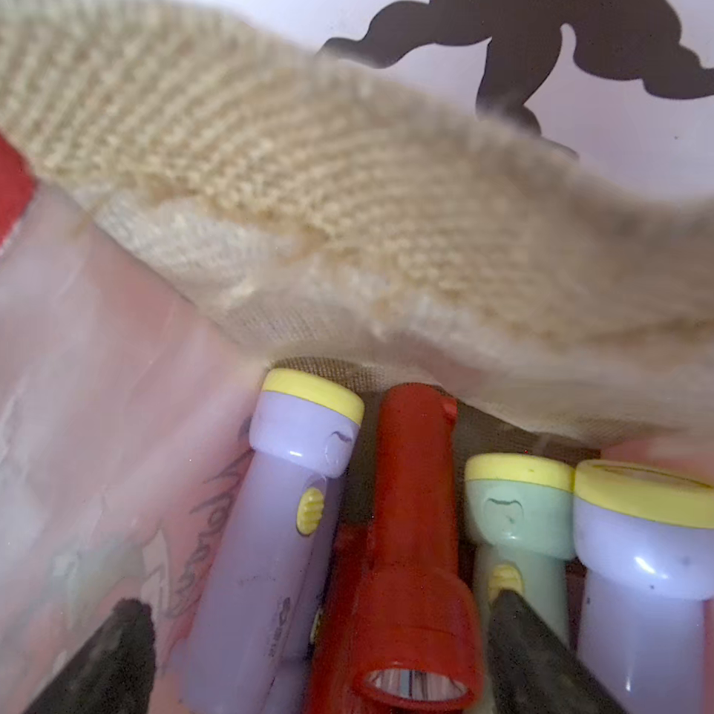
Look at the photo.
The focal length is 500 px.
The camera's distance to the red flashlight at (x=419, y=629) comes out to 15 cm.
The gripper's vertical error to the red flashlight at (x=419, y=629), expressed in its own frame, is 5 cm down.
With the gripper as reference, the red flashlight at (x=419, y=629) sits to the right.
